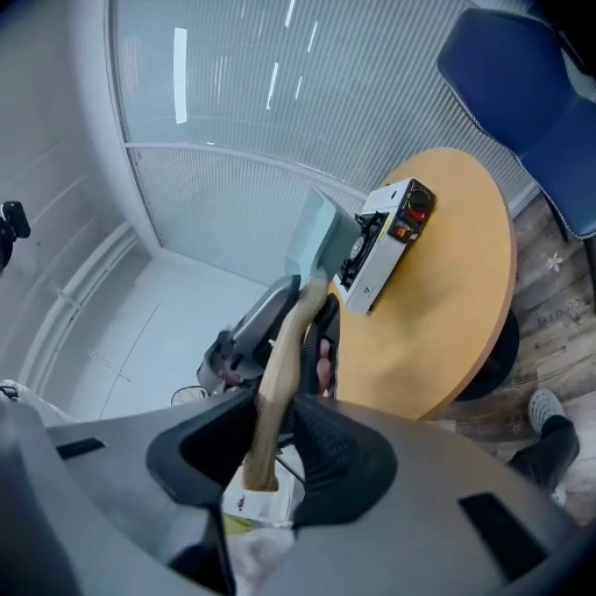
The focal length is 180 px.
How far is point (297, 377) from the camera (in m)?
0.107
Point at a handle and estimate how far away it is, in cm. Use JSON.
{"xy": [281, 382], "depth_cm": 10.3}
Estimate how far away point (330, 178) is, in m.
0.737
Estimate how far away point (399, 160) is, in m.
0.542
